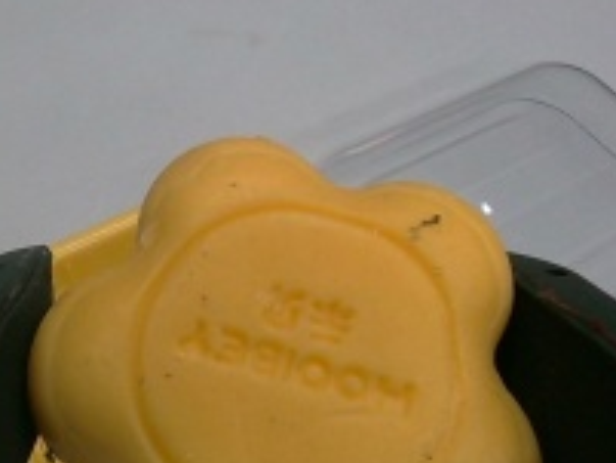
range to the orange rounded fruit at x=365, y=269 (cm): not in the image
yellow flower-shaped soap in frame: Y
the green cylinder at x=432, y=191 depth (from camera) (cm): can't see any green cylinder
